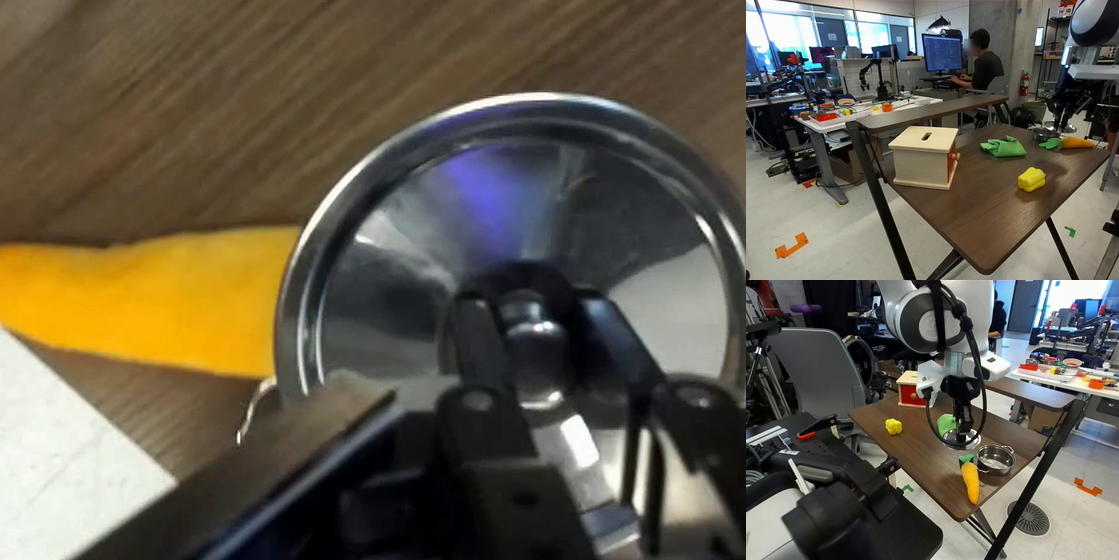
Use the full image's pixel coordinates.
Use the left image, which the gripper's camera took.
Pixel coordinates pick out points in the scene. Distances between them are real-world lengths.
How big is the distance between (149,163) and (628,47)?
0.127 m

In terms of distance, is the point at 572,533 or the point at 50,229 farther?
the point at 50,229

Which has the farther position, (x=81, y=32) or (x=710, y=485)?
(x=81, y=32)

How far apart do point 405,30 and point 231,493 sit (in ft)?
0.485

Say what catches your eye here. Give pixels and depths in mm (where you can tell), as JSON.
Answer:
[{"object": "round silver lid", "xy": [468, 174], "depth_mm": 166}, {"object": "wire handle", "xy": [251, 408]}]

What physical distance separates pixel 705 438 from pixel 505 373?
0.106 ft

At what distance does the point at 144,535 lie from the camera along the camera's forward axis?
9.6cm

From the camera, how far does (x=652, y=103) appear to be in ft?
0.744

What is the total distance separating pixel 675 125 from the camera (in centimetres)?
22.9

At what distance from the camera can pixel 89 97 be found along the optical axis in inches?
9.05

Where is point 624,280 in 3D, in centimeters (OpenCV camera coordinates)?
(4.8, 0.0, 16.9)

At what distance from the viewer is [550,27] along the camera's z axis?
220mm

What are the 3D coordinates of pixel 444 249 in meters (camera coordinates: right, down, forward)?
(0.014, -0.006, 0.170)

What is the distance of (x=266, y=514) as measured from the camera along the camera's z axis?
3.90 inches

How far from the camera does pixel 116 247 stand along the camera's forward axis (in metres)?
0.237

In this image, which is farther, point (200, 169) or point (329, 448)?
point (200, 169)

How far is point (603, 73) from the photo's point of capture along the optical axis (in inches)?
8.82

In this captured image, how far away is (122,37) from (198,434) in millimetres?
120
